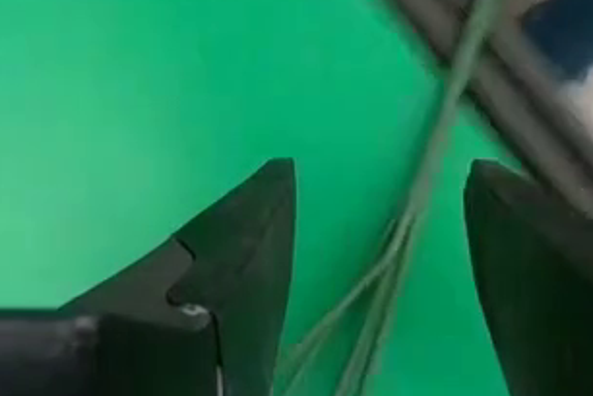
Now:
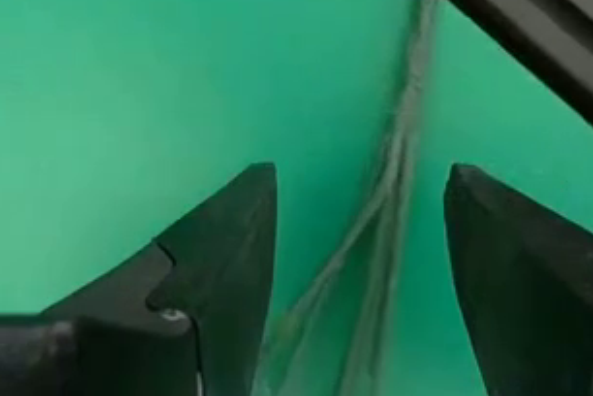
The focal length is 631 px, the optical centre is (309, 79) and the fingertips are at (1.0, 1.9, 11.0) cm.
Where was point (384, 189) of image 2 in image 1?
[386, 260]
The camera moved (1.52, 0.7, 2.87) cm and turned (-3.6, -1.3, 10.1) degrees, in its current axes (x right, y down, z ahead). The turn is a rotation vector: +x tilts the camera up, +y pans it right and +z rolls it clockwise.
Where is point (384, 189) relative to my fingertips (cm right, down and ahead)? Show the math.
Match in image 1: (386, 260)
Lens distortion: small
Corrected for the turn = (386, 260) rotated by (3.6, 1.3, -10.1) degrees = (426, 201)
Parallax in x = 426 - 384 = 42 px
Pixels from centre = 426 - 309 = 117 px
Depth = (focal length · move right - pixels from centre · move ahead) / parallax = (631 · 1.52 - 117 · 2.87) / 42 = (959.12 - 335.79) / 42 = 623.33 / 42 = 14.8 cm
Right of the camera = (x - centre x) · depth / focal length = (384 - 309) · 14.8 / 631 = 1.8 cm
Down from the camera = (y - centre y) · depth / focal length = (189 - 79) · 14.8 / 631 = 2.6 cm
Offset = (right, down, depth) - fingertips = (1.8, 2.6, 14.8) - (1.0, 1.9, 11.0) = (0.8, 0.7, 3.8) cm
If I closed now, would that point be between the fingertips? no
